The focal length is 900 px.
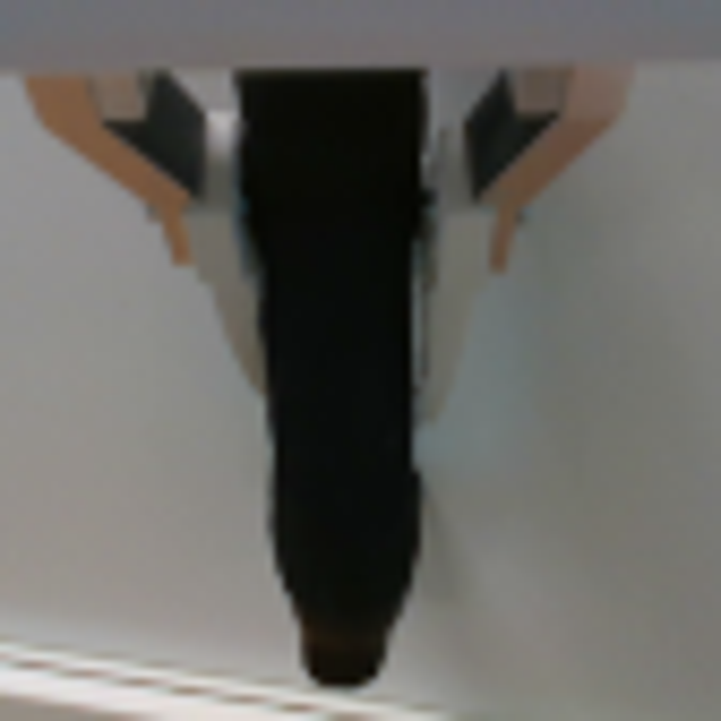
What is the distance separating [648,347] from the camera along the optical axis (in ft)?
0.783

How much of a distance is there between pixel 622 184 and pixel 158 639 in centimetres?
22.2

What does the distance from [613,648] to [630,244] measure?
14.1 centimetres

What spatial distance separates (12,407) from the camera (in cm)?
27.9

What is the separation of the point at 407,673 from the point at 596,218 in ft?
0.579

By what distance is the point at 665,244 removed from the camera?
224mm

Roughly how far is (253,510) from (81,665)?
0.320 ft

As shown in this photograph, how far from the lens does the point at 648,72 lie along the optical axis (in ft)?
0.670

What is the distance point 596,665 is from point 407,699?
6.8 centimetres

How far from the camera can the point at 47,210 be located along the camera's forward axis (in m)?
0.246

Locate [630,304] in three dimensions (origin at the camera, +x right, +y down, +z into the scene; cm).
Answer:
(6.7, -1.5, 23.3)

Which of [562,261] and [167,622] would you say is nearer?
[562,261]

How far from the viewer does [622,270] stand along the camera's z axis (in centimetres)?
22.8

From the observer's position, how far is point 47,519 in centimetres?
30.2

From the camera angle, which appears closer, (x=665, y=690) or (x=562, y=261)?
(x=562, y=261)

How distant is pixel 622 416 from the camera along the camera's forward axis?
0.250 meters

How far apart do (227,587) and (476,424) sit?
0.362 feet

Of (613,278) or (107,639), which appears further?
(107,639)

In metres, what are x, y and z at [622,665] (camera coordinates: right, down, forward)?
(0.083, 0.099, 0.298)

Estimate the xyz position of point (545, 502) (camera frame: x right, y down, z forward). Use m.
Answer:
(0.052, 0.042, 0.267)

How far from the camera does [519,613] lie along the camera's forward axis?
291 mm
